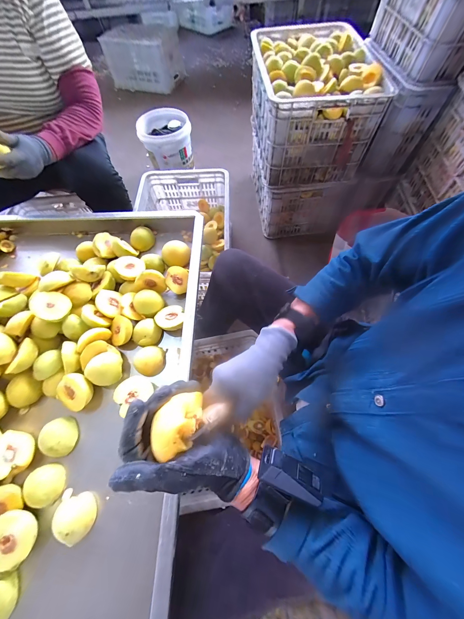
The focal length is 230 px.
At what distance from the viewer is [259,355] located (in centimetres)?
29.7

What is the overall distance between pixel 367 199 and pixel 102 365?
43.37 inches

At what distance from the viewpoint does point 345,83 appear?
2.174ft

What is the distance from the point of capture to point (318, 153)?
745mm

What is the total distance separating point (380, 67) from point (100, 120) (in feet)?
2.85

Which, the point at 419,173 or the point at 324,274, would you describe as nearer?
the point at 324,274

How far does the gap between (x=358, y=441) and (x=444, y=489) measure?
0.09 meters

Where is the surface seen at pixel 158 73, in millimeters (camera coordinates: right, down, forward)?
(-585, -1903, 1787)

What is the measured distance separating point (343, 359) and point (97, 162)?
86.1 centimetres

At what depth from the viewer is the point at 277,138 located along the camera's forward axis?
702 millimetres

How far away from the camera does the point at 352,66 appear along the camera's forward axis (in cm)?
70.7

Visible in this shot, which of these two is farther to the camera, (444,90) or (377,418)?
(444,90)

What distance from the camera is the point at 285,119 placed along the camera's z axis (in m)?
0.65

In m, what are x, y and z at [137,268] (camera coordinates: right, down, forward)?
(-0.219, -0.097, 0.528)

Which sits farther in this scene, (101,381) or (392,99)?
(392,99)

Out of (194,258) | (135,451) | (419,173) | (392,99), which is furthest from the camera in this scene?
(419,173)

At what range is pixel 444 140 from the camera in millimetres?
641

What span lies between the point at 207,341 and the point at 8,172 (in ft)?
2.10

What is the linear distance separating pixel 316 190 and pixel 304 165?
128 millimetres

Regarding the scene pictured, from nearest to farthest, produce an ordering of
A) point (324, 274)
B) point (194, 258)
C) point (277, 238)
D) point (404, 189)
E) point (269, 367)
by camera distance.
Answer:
point (269, 367)
point (324, 274)
point (194, 258)
point (404, 189)
point (277, 238)

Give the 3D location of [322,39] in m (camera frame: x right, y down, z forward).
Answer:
(0.341, -1.011, 0.819)

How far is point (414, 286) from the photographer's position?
0.861 feet

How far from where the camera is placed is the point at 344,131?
27.19 inches
